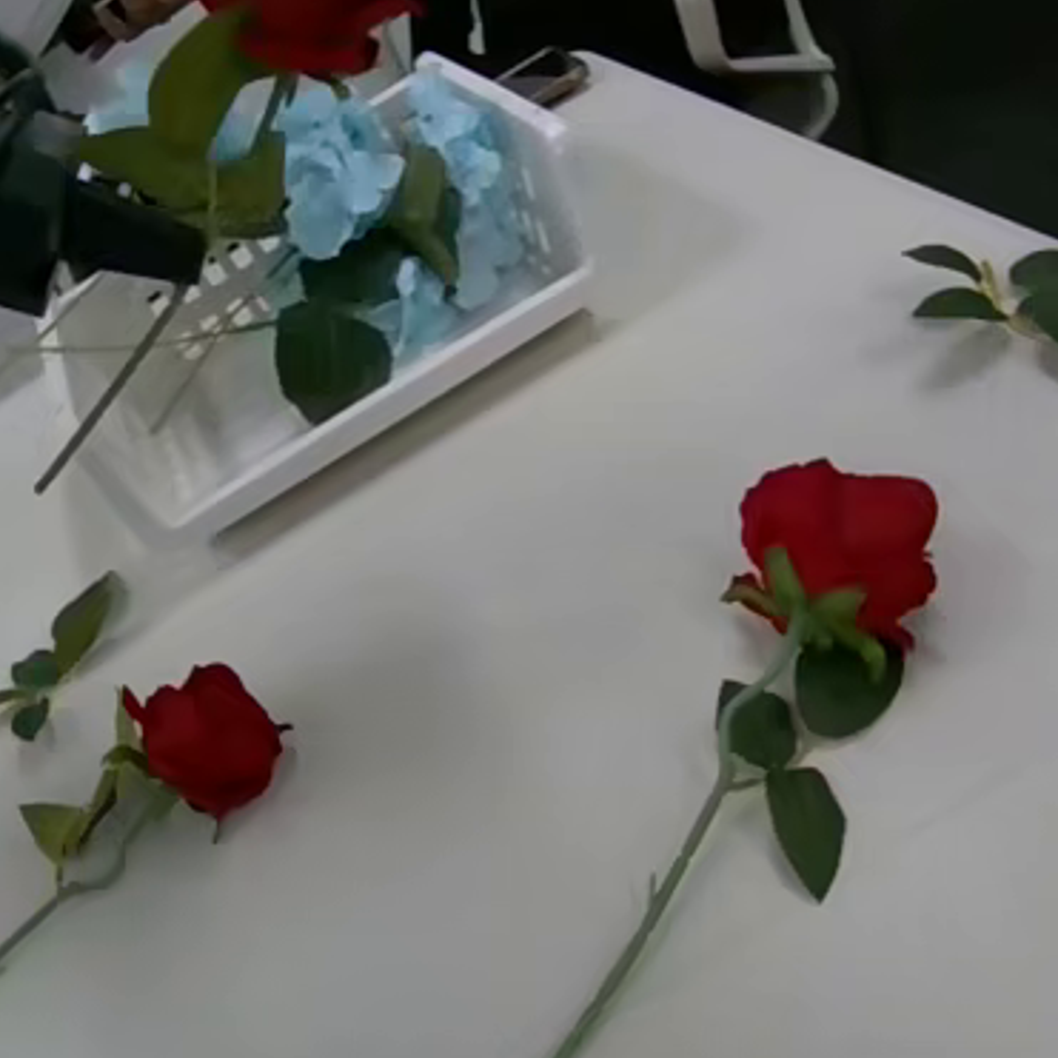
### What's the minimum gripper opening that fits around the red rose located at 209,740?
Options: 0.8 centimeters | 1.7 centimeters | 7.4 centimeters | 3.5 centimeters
7.4 centimeters

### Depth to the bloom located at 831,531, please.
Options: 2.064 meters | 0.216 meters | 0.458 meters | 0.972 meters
0.458 meters

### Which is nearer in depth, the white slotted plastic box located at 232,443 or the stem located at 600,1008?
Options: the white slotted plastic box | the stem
the stem

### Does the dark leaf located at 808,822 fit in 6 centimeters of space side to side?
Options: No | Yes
Yes

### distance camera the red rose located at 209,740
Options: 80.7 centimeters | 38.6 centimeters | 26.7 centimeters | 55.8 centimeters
55.8 centimeters

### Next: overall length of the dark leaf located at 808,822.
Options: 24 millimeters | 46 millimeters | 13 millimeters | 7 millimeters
46 millimeters

